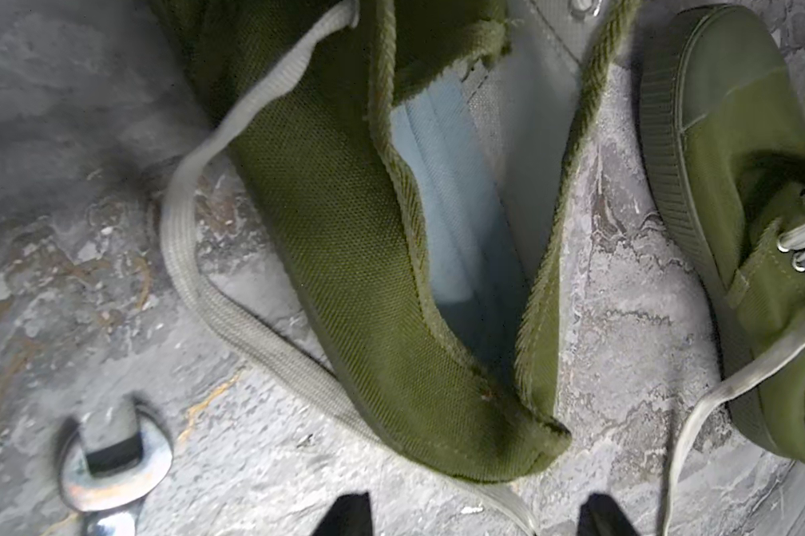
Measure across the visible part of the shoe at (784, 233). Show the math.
Actual span ≈ 22.8 cm
Opposite edges: (770, 33), (800, 461)
Span in the image = √((800 - 770)² + (461 - 33)²) = 429 px
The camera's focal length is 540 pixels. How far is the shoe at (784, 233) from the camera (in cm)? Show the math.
Depth = focal length × actual span / span in the image = 540 × 22.8 / 429 = 28.7 cm
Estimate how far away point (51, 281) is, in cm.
14.2
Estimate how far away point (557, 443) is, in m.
0.158
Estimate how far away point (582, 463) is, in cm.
26.7
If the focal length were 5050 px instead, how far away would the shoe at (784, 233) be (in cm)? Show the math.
Depth = focal length × actual span / span in the image = 5050 × 22.8 / 429 = 268.4 cm
